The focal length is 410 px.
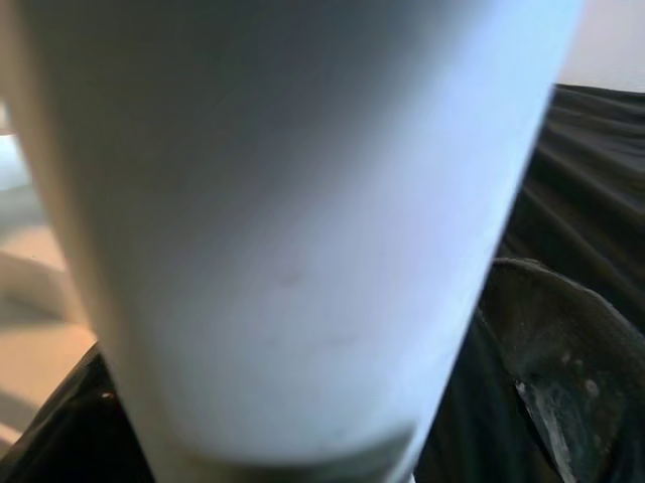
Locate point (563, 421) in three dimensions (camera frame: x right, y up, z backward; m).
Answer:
(0.039, -0.030, -0.066)

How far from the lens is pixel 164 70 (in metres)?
0.04

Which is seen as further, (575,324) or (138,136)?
(575,324)

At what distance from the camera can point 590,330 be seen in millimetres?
62

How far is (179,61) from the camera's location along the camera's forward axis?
0.04m

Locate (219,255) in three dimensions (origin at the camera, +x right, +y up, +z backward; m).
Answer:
(-0.012, -0.002, -0.048)

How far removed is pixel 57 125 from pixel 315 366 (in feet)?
0.16

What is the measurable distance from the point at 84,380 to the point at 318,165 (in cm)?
4.8

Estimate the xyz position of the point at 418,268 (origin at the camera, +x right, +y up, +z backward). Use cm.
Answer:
(1.3, -0.4, -5.6)

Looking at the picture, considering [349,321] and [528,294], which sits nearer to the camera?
[349,321]

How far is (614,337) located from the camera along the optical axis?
59 millimetres

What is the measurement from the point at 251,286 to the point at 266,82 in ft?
0.08

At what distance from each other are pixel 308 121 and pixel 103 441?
56 mm

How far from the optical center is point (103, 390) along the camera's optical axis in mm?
60

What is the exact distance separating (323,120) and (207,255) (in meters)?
0.02

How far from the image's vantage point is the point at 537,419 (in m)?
0.07

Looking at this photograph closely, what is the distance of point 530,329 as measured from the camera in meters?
0.07

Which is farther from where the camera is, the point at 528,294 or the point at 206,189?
the point at 528,294

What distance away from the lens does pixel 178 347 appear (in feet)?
0.17

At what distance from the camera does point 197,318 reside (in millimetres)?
51

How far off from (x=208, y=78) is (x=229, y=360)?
0.113 feet
